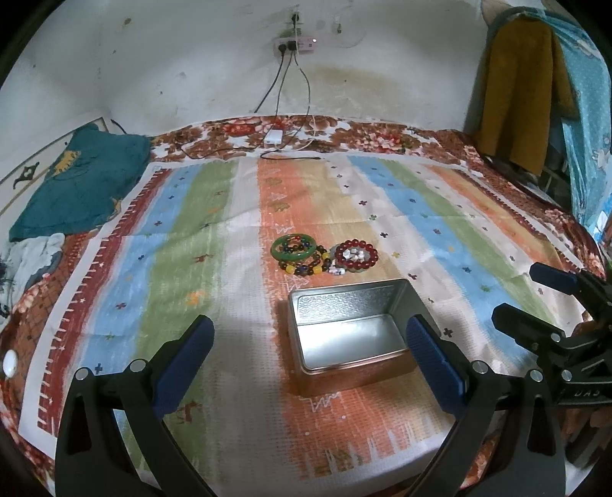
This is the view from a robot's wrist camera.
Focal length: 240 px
Query: Using depth, how far is pixel x=246, y=189 from pixel x=464, y=134?
Result: 1276 mm
Query: Using depth, how far is pixel x=304, y=434 from pixel x=393, y=104?
Result: 1340 mm
Query: Using depth, how far is pixel x=440, y=141 from pixel x=370, y=244?
Result: 1019 mm
Query: Give the depth of pixel x=464, y=134 relative to the camera.
Result: 1027 mm
Query: distance camera pixel x=370, y=244
Result: 394 mm
Query: hey which is further back, pixel x=440, y=141 or pixel x=304, y=434
Result: Pixel x=440, y=141
Query: Measured from the camera, is pixel x=246, y=189 farther than pixel x=477, y=126?
Result: No
Query: Give the depth of pixel x=393, y=104 relative to the camera.
Result: 1005 mm
